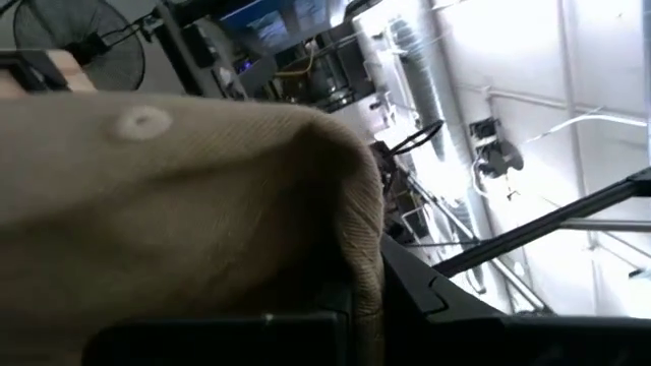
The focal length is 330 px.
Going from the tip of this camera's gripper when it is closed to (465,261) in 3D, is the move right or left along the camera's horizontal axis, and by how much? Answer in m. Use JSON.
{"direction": "right", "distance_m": 0.308}

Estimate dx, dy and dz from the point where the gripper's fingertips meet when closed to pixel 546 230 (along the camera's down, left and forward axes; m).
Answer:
(0.083, -0.496, 0.645)

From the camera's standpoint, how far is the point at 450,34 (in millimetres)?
4142

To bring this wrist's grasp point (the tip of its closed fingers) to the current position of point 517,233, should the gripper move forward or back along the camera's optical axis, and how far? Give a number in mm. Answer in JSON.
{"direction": "forward", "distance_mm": 649}

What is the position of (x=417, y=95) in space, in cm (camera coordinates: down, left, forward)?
(-130.5, -127.9, 470.0)

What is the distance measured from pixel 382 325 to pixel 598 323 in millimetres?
52

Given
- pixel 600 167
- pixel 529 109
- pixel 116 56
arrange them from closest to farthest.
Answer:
pixel 116 56
pixel 600 167
pixel 529 109

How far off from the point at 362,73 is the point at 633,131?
3.36 metres

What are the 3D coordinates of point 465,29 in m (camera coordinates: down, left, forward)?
(-1.819, -1.596, 3.800)

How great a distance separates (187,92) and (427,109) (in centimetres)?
422.1

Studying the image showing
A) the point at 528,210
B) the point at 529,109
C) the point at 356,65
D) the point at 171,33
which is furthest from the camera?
the point at 356,65

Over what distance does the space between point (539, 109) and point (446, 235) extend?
2426mm

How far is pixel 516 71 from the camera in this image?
331.7cm

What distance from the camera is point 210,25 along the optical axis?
1.06 meters

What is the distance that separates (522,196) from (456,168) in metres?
0.96

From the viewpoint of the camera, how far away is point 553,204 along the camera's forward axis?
3.59 metres

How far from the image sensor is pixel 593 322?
3.6 centimetres

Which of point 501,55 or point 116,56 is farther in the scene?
point 501,55

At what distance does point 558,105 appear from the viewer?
295.3 cm

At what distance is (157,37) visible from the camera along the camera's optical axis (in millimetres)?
971

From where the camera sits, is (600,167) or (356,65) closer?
(600,167)

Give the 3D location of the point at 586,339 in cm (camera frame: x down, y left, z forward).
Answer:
(1.6, -2.8, 3.5)

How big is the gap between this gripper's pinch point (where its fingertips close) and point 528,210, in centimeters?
470.0

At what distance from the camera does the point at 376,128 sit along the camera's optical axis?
5135 millimetres

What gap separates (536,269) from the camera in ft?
14.28

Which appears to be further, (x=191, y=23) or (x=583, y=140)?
(x=583, y=140)

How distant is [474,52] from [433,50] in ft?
2.21
